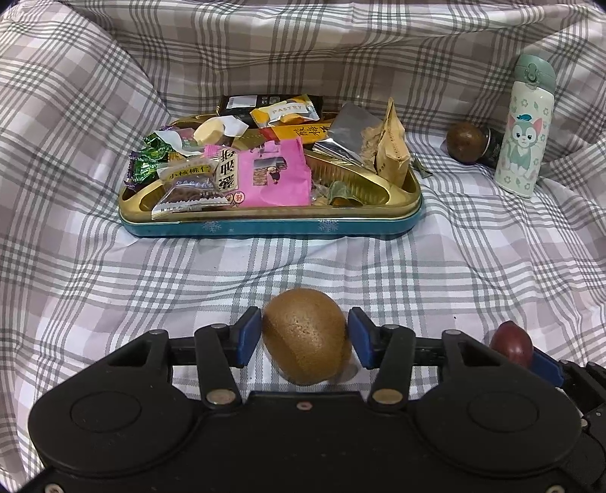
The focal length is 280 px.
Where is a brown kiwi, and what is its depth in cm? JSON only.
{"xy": [305, 336], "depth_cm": 13.9}
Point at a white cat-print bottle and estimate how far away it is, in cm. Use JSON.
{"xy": [525, 127], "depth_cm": 25.0}
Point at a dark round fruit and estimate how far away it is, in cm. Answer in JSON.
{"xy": [464, 143], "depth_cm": 32.5}
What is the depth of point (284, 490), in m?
0.035
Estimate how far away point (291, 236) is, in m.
0.247
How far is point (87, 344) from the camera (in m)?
0.169
